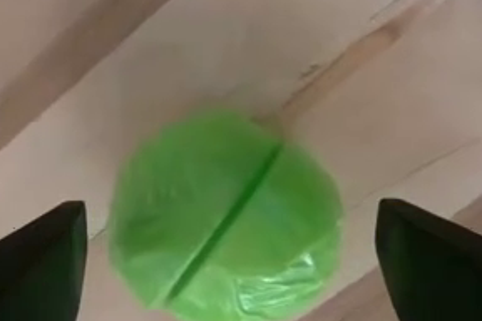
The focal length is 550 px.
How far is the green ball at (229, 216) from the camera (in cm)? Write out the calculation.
True size ≈ 4.5 cm
Edges: (179, 318), (271, 134)
Size in pixels = √((271 − 179)² + (318 − 134)²) = 206 px
Distance from the camera = focal length × true size ÷ size in pixels = 550 × 4.5 ÷ 206 = 12.0 cm
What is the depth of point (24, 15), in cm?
14.7
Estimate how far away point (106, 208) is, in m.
0.151
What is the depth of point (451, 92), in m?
0.132
